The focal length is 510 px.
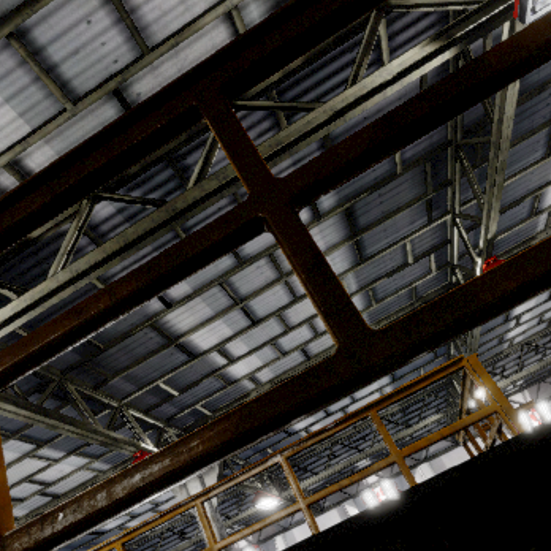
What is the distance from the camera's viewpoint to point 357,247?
951 cm

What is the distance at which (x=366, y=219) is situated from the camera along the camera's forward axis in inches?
358

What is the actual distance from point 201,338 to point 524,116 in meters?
6.58

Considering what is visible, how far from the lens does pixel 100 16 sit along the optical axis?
494 centimetres

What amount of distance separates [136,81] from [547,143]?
7.48m

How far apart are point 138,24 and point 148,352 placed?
226 inches

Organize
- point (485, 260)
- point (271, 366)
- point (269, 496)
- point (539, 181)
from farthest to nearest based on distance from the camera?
1. point (269, 496)
2. point (271, 366)
3. point (539, 181)
4. point (485, 260)

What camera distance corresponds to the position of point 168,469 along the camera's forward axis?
3.44 feet

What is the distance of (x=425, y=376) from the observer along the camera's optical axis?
16.0 ft

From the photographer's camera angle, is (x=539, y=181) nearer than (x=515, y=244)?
Yes

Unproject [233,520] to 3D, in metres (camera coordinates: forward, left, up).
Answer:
(18.22, 1.63, -9.42)

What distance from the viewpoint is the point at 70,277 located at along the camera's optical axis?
5476 mm

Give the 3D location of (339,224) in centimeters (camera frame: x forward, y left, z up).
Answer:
(887, -104, 80)

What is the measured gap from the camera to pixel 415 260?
35.4ft

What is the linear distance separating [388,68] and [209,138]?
196 centimetres

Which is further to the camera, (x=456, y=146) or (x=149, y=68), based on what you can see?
(x=456, y=146)

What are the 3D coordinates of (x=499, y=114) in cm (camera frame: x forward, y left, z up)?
(681, -271, 190)

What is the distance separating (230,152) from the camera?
1.45 metres

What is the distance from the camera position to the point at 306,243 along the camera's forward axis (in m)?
1.23

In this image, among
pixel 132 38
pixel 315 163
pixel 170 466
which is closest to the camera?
pixel 170 466

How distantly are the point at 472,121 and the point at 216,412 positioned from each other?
836 cm

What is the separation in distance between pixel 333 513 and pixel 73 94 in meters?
24.0

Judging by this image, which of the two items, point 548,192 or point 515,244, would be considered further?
point 515,244
